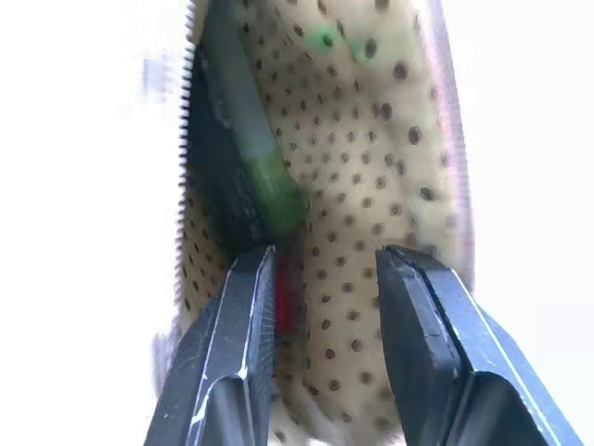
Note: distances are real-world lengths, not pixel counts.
(1) Measure the straight-line distance from the spot at <240, 111> to the spot at <409, 68>. Answer in a sentence.
Solution: A string stretched from the spot at <240, 111> to the spot at <409, 68> would measure 57mm.
(2) In this picture, how far from the camera is the spot at <240, 111>? Answer in a sentence.
Solution: The spot at <240, 111> appears at a camera distance of 113mm.
(3) Straight-line distance, the spot at <432, 187> to the spot at <443, 83>? Answer in a sentence.
Solution: The spot at <432, 187> and the spot at <443, 83> sit about 21mm from each other.
(4) Let me know the depth of the spot at <406, 208>. Answer in a sentence.
Solution: The spot at <406, 208> lies at roughly 86mm from the camera.
(5) the spot at <221, 327> or the spot at <413, 238> nearer to camera
Answer in a sentence.
Solution: When the spot at <221, 327> and the spot at <413, 238> are compared by distance to the camera, the closer is the spot at <221, 327>.
(6) distance camera the spot at <432, 187>
Answer in a sentence.
Solution: Relative to the camera, the spot at <432, 187> sits at a depth of 78mm.
(7) Quick one: depth of the spot at <409, 68>? Answer in a sentence.
Solution: The spot at <409, 68> appears at a camera distance of 72mm.
(8) does the spot at <443, 83> exceed 200mm in distance from the camera
Solution: No.
